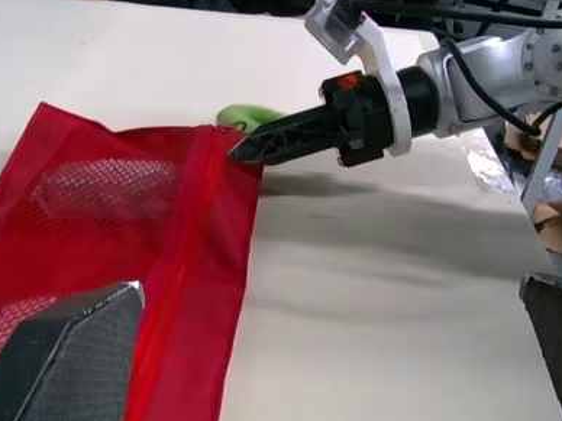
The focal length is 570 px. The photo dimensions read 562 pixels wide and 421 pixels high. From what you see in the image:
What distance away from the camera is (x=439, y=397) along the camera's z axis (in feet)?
0.881

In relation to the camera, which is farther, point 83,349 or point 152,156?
point 152,156

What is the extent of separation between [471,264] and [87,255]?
23.1 centimetres

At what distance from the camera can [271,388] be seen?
264 mm

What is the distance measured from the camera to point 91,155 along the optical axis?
1.277ft

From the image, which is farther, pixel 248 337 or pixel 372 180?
pixel 372 180

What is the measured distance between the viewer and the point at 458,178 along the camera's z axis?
17.39 inches

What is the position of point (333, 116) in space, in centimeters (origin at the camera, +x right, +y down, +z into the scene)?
(3.4, -6.0, 36.9)

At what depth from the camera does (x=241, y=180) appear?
389mm

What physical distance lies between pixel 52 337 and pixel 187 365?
0.648 feet

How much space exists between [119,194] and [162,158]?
5.0 centimetres

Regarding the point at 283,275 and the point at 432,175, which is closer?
the point at 283,275

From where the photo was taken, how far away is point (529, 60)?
36.2 centimetres

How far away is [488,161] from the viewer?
18.49 inches

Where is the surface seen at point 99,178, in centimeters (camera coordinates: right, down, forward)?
(-11.6, -2.0, 36.6)

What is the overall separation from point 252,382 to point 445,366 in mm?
99

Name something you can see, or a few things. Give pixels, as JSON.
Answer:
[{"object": "table", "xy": [207, 54]}]

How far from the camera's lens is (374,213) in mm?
391
